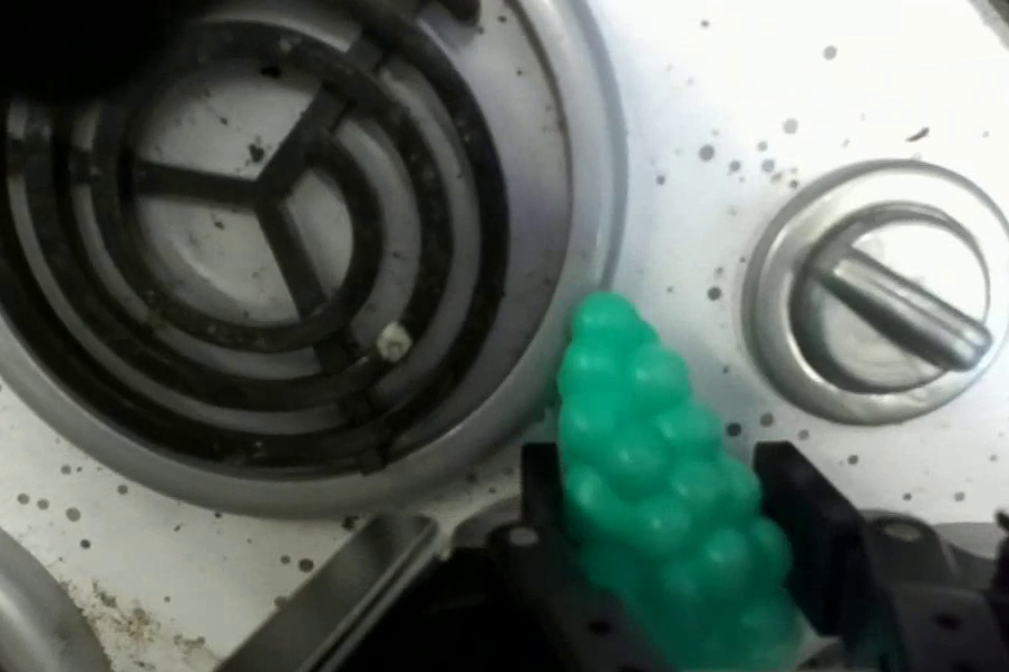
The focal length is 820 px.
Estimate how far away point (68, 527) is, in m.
0.181
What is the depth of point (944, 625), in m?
0.096
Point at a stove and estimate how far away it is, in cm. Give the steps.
Position in the image: (277, 252)
Edges: (5, 376), (619, 133)
Apparent size = sqrt((619 - 5)^2 + (376 - 133)^2) = 660 px
Real size: about 12.7 cm
Depth = focal length * real size / apparent size = 820 * 12.7 / 660 = 15.8 cm
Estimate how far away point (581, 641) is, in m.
0.093
